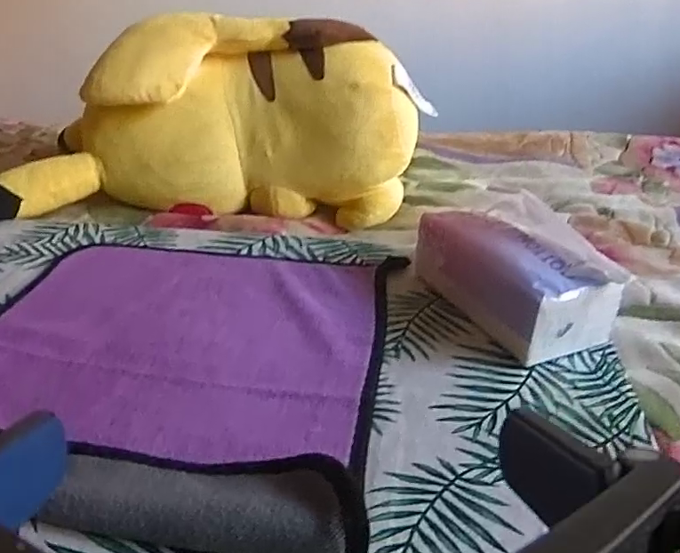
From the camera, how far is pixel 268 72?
668 mm

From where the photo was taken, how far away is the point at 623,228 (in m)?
0.685

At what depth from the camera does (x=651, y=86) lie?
4.964 feet

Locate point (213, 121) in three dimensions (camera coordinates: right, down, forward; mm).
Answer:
(-129, -160, 658)

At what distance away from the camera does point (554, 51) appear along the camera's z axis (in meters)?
1.515

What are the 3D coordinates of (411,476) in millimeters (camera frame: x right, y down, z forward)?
(38, 103, 328)

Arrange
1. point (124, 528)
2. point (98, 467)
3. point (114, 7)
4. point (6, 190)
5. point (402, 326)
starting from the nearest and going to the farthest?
point (124, 528), point (98, 467), point (402, 326), point (6, 190), point (114, 7)

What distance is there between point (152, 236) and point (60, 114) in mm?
1389

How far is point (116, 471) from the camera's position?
302mm

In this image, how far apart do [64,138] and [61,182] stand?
0.813 feet

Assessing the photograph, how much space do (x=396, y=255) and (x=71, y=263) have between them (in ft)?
0.912

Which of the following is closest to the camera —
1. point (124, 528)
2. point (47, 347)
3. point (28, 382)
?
point (124, 528)

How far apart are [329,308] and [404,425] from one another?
13.1 cm

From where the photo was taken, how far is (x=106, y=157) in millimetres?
657

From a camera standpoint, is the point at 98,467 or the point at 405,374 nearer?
the point at 98,467

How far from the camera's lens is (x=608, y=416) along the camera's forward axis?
0.375 m

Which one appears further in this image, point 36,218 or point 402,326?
point 36,218

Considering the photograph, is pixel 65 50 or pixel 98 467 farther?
pixel 65 50

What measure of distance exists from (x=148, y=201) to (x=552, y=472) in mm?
621

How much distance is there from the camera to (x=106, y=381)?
378mm

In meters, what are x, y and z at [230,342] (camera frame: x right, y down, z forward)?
(-0.071, 0.044, 0.427)

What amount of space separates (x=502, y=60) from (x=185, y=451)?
4.763 ft

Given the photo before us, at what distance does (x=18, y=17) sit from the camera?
162.1 centimetres
